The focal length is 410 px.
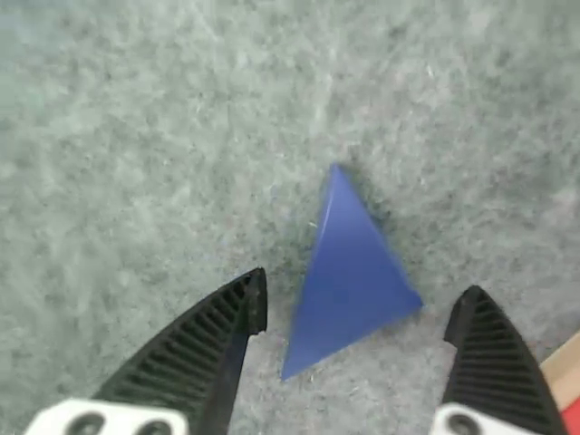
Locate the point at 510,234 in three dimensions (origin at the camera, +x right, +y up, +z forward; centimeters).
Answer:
(6.2, -0.5, 12.0)

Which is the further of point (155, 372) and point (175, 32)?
point (175, 32)

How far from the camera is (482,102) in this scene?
4.41 inches

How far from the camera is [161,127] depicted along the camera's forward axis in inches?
4.53

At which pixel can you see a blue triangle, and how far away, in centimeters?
[349, 272], 11.3 centimeters

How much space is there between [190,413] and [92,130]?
8.1cm

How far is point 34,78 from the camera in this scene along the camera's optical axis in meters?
0.112

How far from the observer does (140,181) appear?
0.118 m

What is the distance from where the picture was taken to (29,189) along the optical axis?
0.120 m

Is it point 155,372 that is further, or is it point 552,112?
point 552,112

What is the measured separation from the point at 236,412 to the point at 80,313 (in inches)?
2.36

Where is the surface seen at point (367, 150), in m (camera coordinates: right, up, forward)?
(0.019, 0.019, 0.116)

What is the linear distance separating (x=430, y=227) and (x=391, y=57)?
4.9 centimetres

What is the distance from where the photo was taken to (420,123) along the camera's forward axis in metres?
0.114

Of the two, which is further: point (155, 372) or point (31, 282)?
point (31, 282)

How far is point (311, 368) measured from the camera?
0.435 ft

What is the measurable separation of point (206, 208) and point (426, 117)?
0.222 ft

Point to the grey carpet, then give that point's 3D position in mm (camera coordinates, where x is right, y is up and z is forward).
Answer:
(137, 109), at (-45, 30, 114)

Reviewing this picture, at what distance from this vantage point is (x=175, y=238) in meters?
0.122
